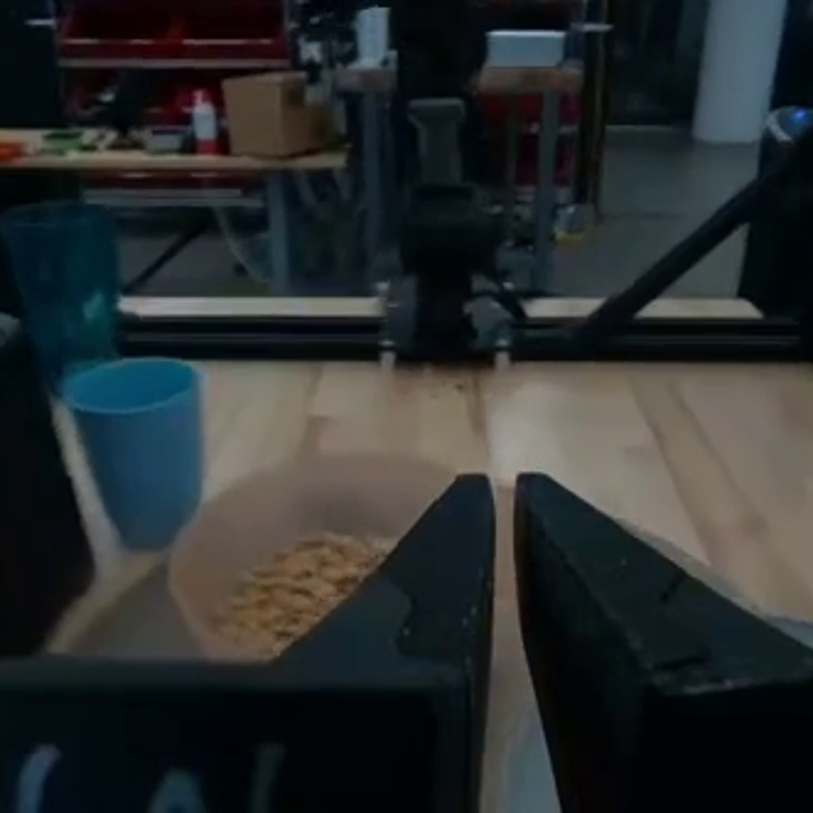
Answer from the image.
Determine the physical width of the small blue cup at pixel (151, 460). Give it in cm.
My estimate is 6.5 centimeters.

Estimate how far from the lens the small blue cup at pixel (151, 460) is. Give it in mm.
It's roughly 466 millimeters from the lens.

